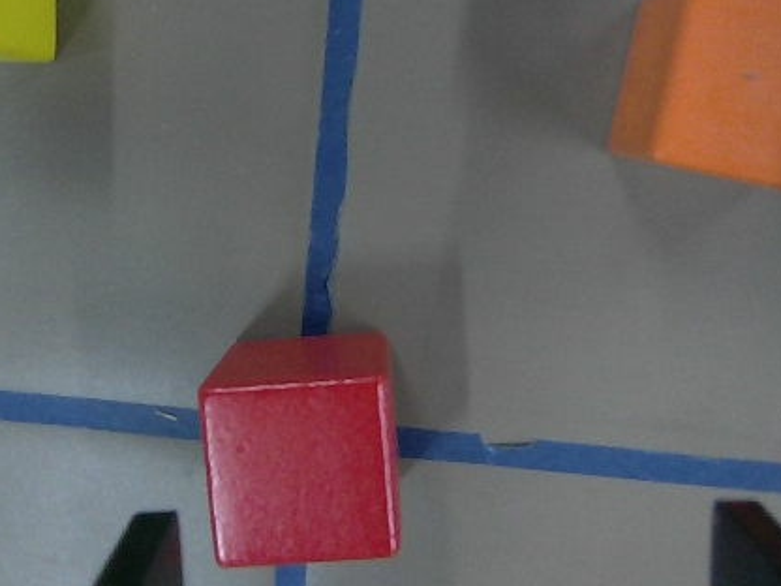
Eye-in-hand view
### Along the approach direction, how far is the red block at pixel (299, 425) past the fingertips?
6.3 centimeters

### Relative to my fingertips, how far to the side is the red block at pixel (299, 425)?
left 3.2 centimeters

